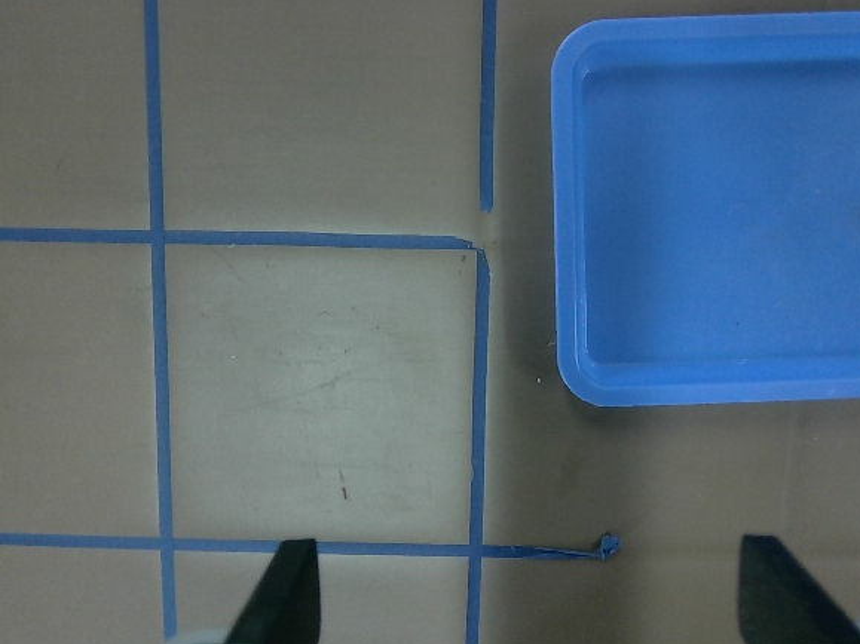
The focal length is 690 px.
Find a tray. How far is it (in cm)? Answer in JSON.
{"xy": [753, 162], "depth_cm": 50.0}
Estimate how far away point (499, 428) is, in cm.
52.7
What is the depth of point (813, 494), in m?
0.53
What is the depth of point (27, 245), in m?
0.51
